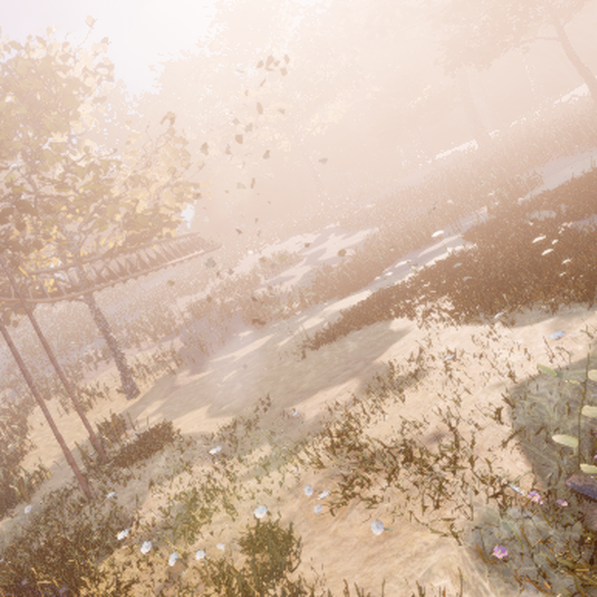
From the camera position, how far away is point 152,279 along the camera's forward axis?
229ft

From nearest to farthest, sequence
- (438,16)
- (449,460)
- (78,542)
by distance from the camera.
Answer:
(449,460), (78,542), (438,16)

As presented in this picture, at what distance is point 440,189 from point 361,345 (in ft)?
93.5

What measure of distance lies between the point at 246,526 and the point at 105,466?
347 inches

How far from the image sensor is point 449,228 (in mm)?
33115

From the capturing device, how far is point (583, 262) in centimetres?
1241

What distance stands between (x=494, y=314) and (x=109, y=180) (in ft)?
55.4

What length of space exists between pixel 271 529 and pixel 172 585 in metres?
2.16

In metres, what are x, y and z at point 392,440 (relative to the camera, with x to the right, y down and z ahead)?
(1.62, 2.54, 9.54)

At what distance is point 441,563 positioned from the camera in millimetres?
6764

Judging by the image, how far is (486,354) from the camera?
10644mm

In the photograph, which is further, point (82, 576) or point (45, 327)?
point (45, 327)

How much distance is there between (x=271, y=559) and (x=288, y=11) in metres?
56.7

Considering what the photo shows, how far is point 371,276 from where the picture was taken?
2765 centimetres

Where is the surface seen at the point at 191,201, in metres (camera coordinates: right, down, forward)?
(-5.96, -5.32, 26.23)

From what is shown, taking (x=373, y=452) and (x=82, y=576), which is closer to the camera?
(x=373, y=452)

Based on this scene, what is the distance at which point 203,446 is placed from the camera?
46.0 feet

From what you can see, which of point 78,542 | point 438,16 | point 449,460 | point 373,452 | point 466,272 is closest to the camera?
point 449,460

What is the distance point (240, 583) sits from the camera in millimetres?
7662

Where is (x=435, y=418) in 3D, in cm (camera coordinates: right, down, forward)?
(237, 211, 947)

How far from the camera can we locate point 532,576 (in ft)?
21.2

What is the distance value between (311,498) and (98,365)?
2955 cm

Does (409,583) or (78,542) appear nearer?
(409,583)
